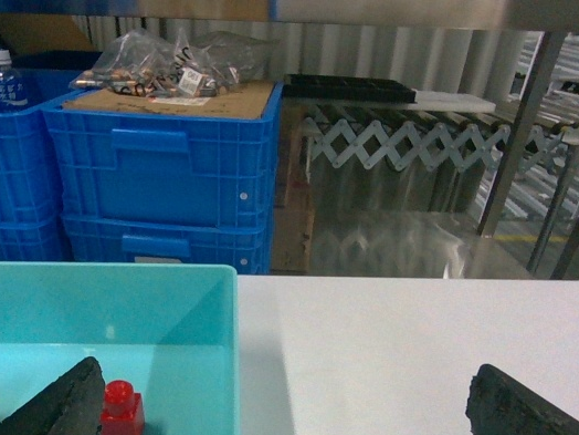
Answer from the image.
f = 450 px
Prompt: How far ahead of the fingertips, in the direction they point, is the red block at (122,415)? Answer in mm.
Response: 168 mm.

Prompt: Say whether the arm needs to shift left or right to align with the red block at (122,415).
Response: Hmm, left.

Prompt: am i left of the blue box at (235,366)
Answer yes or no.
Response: no

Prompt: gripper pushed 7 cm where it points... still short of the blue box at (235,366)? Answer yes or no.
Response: yes

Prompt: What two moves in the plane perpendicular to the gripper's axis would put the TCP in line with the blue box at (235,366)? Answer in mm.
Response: Go 16 mm to the left and 142 mm down.

